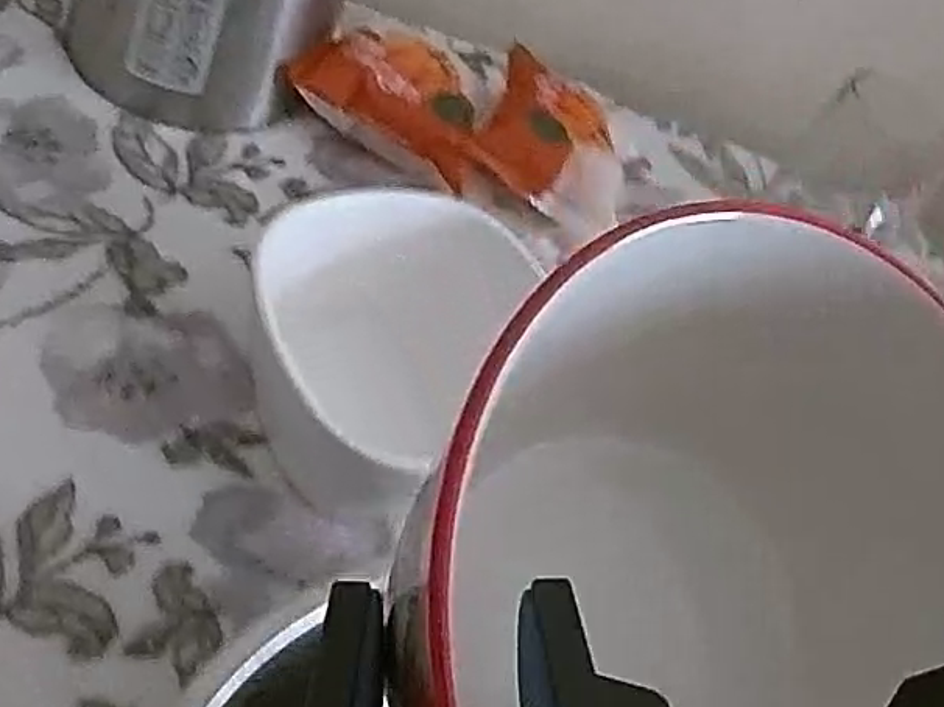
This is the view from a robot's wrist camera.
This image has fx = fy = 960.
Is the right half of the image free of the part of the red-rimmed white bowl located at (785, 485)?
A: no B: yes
A

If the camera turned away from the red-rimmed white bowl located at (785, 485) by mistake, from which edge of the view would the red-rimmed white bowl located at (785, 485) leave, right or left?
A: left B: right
B

